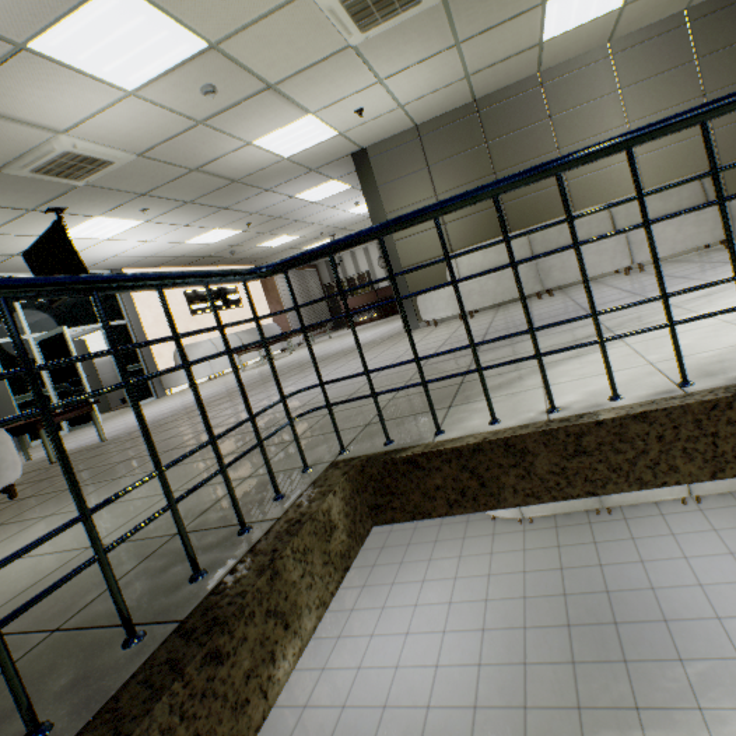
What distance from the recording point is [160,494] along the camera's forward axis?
8.47 ft

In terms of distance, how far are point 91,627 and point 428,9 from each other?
17.6ft

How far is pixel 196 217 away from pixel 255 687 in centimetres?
901

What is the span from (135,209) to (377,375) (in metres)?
5.70

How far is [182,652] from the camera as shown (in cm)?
113

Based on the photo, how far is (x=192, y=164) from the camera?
20.8 ft

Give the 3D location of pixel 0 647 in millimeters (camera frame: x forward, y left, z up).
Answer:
(988, 743, -564)

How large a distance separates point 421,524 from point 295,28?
25.3 feet

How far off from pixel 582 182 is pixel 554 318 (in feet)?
11.9

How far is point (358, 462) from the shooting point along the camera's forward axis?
2.04 m

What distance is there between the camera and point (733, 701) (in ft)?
12.6

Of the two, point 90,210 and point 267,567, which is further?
point 90,210

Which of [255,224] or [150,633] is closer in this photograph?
[150,633]

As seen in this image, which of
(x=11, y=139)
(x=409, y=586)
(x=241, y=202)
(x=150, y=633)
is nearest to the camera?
(x=150, y=633)

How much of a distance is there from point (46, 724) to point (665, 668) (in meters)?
5.30

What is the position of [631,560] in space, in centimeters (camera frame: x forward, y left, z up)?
(581, -346, -250)

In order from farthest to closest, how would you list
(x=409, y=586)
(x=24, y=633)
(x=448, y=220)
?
(x=448, y=220) > (x=409, y=586) > (x=24, y=633)

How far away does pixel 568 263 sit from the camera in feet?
20.3

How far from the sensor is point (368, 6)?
12.7 feet

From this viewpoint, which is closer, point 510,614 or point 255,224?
point 510,614

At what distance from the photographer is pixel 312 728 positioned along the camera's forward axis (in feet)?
16.7

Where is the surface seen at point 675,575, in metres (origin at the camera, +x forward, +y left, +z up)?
(5.33, -3.71, -2.49)

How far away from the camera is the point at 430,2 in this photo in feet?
13.3
